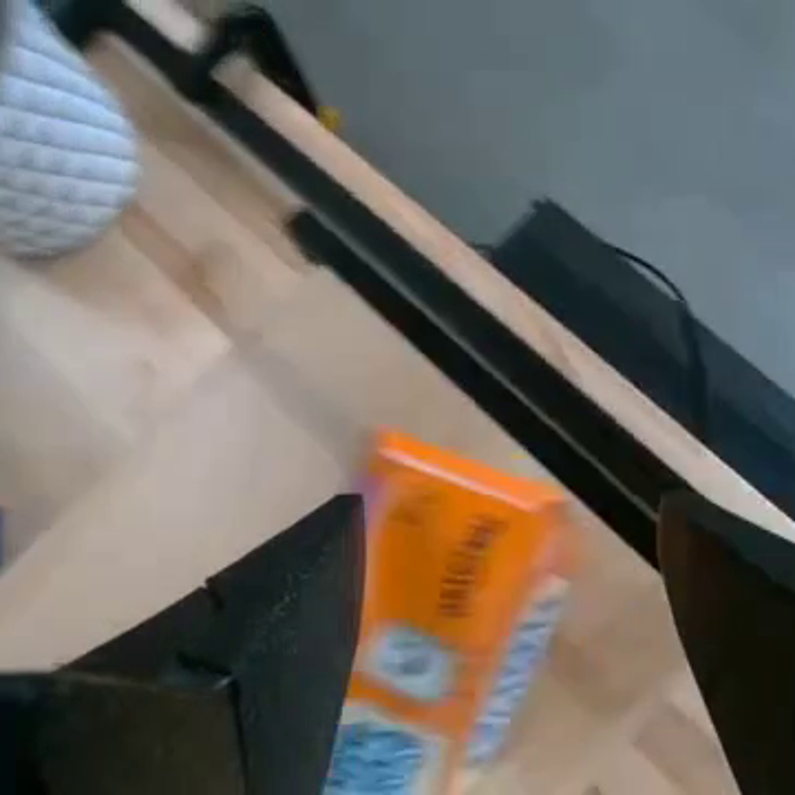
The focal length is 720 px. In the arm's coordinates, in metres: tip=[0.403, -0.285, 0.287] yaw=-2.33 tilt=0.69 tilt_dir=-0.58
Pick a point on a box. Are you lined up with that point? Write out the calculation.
Box: pixel (451, 601)
Where the gripper would land if lowered vertically: (521, 533)
Error right in the picture: about -0.012 m
Error up in the picture: about -0.011 m
Picture right, in the arm's axes = (cos(yaw), sin(yaw)) = (cos(-2.33), sin(-2.33)) = (-0.688, -0.725)
Picture up, in the arm's axes = (-sin(yaw), cos(yaw)) = (0.725, -0.688)
Move = error right * picture right + error up * picture up = -0.012 * (-0.688, -0.725) + (-0.011) * (0.725, -0.688) = (0.000, 0.016) m
Target = tip + move = (0.403, -0.285) + (0.000, 0.016) = (0.403, -0.269) m
Length of the move = sqrt(0.000^2 + 0.016^2) = 0.016 m
Lined up (within 0.02 m)? 0.016 < 0.02, so yes
